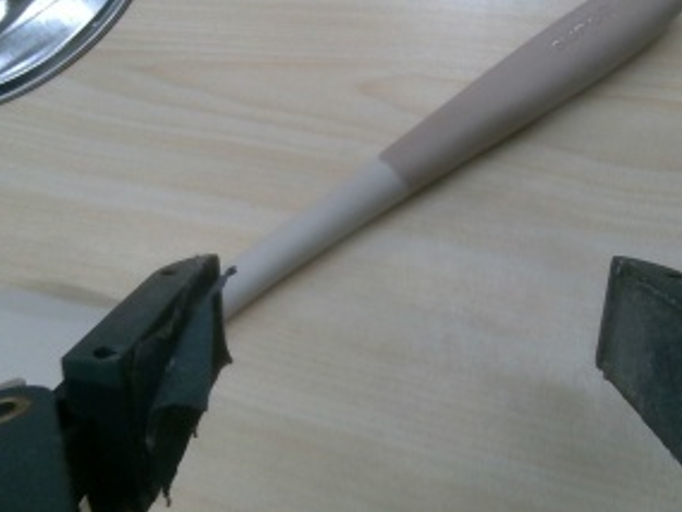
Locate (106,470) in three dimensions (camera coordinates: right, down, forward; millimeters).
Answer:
(-29, 27, 67)

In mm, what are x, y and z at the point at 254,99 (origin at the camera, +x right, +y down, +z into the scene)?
(-32, -59, 195)

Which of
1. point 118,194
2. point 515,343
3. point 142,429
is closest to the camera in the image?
point 142,429

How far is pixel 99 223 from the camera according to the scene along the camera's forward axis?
7.21 inches

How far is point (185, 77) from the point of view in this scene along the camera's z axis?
20.7 cm

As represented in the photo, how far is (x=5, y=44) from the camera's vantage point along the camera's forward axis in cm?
23.0

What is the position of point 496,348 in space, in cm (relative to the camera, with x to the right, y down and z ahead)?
(4.3, 2.5, 14.1)

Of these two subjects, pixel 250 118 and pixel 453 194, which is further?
pixel 250 118

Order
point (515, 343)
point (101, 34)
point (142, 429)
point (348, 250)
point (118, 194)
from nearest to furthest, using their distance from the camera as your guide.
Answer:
point (142, 429), point (515, 343), point (348, 250), point (118, 194), point (101, 34)

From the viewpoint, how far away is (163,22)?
8.82 inches

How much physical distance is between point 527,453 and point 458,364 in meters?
0.028

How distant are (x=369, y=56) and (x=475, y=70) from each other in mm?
40

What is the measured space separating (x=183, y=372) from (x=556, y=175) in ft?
0.423

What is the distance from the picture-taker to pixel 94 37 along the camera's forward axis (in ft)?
0.736

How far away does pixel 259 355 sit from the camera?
0.153m

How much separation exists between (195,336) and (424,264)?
0.087 m

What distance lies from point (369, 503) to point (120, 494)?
79mm

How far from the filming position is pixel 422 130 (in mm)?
161

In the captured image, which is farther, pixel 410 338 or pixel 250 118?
pixel 250 118

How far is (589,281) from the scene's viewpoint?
0.144m

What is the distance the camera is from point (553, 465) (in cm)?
12.6

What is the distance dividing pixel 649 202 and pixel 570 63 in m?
0.048
